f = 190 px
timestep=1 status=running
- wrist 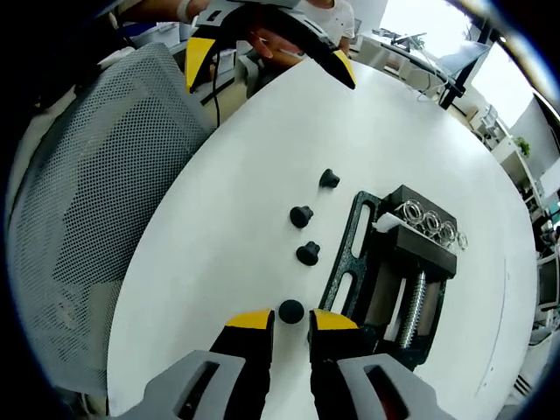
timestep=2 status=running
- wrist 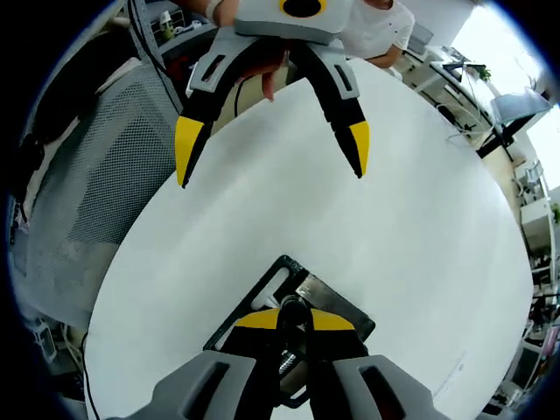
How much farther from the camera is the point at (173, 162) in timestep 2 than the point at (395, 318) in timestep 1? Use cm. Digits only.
12.2

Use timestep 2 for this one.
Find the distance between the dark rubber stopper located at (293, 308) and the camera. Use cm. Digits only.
11.6

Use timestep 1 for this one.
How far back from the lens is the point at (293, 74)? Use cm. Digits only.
26.8

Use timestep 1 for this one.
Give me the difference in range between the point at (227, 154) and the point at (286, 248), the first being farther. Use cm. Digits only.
3.2

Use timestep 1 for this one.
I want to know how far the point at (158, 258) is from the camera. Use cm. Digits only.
13.6

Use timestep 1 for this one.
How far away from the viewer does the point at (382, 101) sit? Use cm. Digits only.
26.2

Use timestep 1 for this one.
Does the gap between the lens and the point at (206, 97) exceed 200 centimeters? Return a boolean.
False

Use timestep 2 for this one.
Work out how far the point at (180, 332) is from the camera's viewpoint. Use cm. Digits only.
16.4

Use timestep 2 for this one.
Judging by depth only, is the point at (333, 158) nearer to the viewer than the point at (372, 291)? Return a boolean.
False

